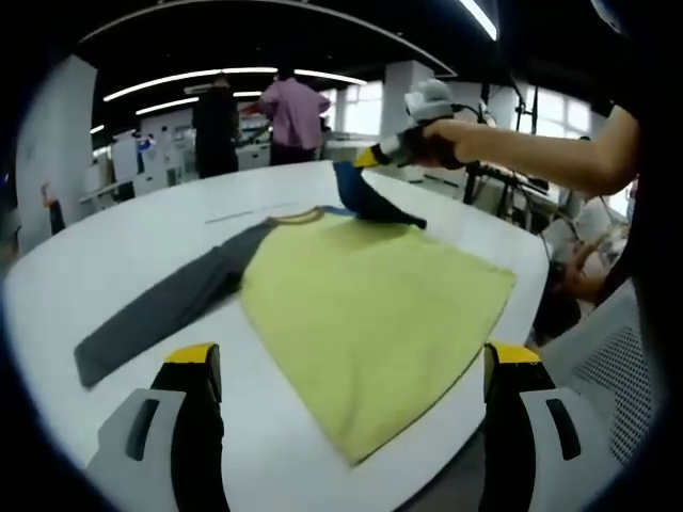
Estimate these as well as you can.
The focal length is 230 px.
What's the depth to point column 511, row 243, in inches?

18.0

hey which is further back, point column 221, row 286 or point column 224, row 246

point column 224, row 246

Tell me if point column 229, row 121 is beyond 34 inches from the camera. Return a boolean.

true

